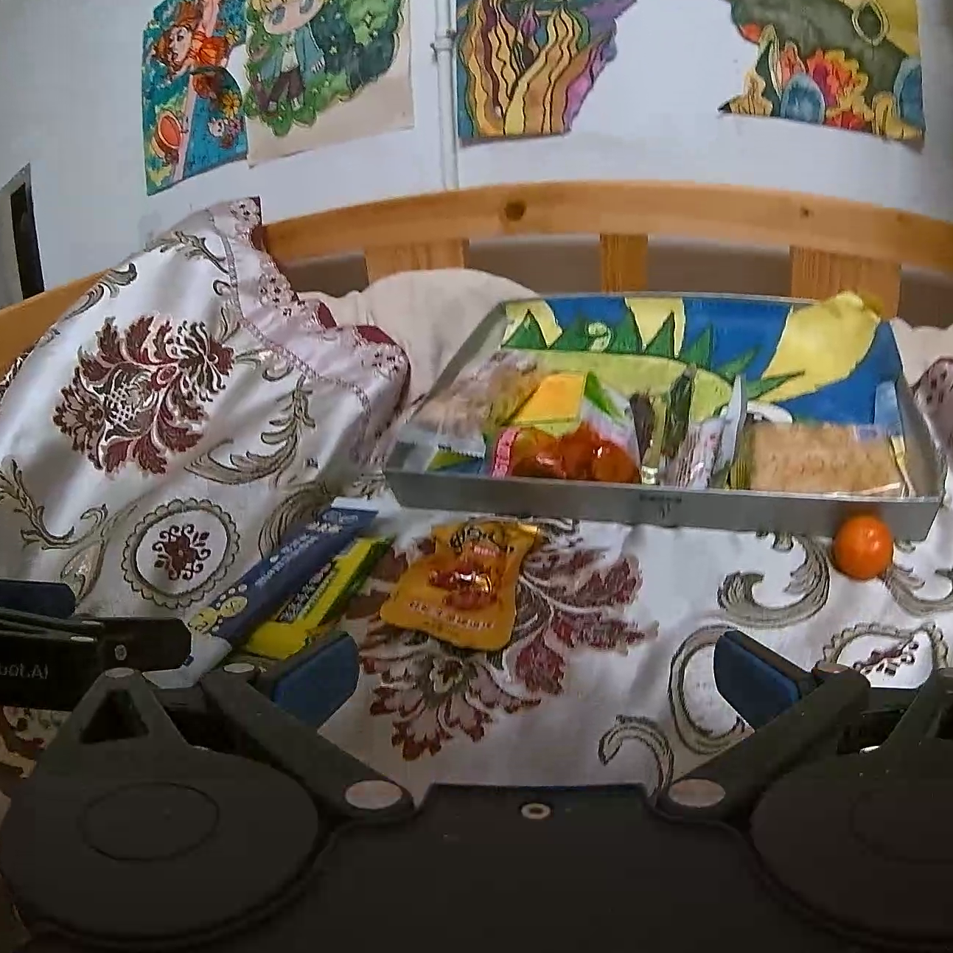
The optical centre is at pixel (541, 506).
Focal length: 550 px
camera frame is x right, y down, z forward. where is the orange snack packet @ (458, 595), in inches?
Answer: (-1.5, 1.8, 10.5)
